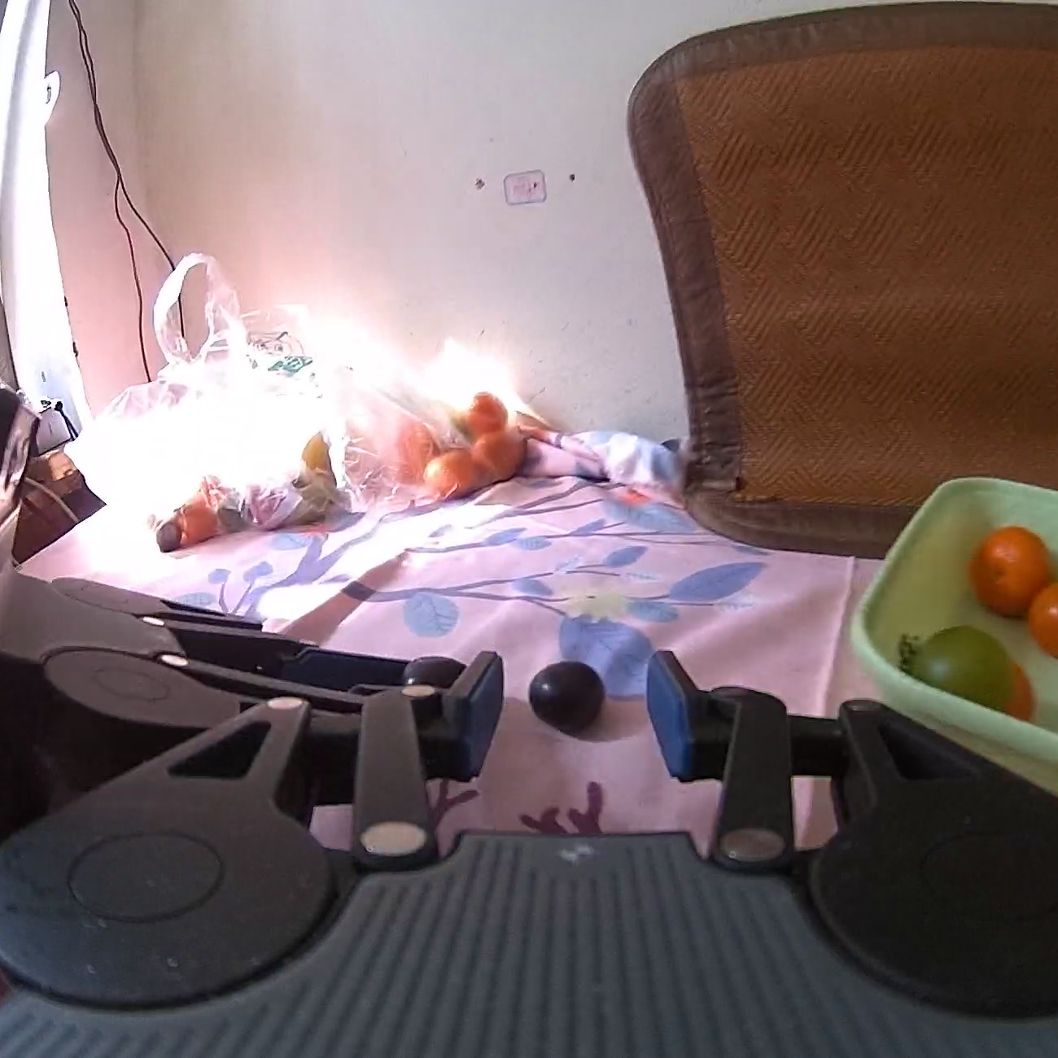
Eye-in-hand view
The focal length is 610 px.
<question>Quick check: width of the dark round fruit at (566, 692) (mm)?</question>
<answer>26</answer>
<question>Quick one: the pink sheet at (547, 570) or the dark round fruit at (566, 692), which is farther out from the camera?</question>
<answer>pink sheet</answer>
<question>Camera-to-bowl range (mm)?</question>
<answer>185</answer>
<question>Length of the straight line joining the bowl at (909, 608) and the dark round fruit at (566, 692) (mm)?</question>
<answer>122</answer>
